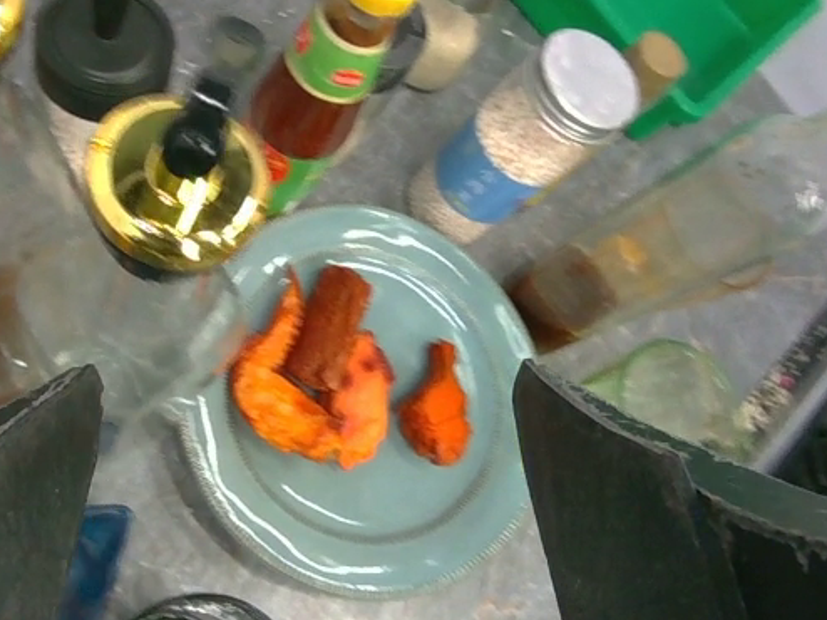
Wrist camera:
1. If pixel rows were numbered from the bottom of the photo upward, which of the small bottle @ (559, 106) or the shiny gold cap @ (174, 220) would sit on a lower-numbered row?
The shiny gold cap.
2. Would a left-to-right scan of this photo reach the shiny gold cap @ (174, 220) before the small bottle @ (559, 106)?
Yes.
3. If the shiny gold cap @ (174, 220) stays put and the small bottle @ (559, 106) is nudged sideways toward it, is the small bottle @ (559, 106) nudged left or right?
Left.
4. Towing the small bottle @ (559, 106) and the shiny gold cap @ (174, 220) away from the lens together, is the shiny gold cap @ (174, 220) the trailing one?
Yes.
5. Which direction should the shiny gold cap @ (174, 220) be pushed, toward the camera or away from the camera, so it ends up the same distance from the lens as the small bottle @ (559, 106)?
Away from the camera.
